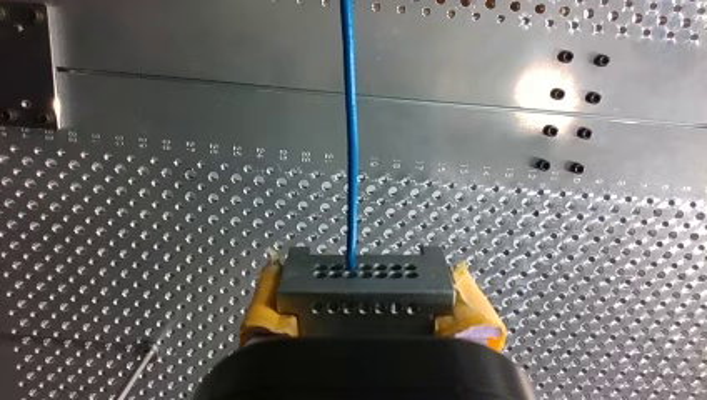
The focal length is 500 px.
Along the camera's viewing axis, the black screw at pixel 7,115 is 42.0 centimeters out.
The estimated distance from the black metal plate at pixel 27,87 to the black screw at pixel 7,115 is 3.1 centimeters.
